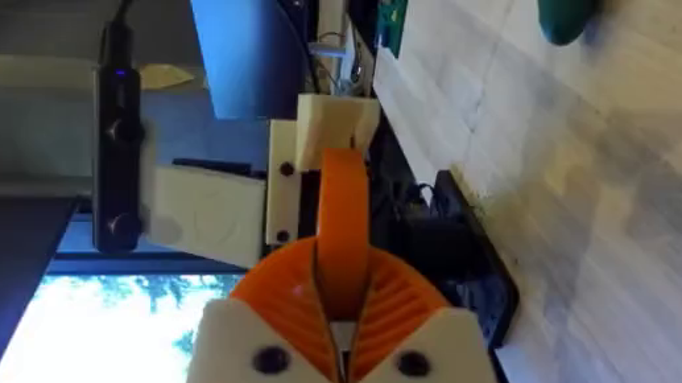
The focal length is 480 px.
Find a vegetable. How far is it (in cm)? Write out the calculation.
Pixel: (563, 20)
Endpoints: (540, 23), (591, 23)
Apparent span = 591 - 540 = 51 px
Physical span: about 2.9 cm
Distance = focal length * physical span / apparent span = 480 * 2.9 / 51 = 27.3 cm
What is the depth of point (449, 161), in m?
0.528
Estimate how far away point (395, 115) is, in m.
0.759
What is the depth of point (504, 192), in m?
0.405
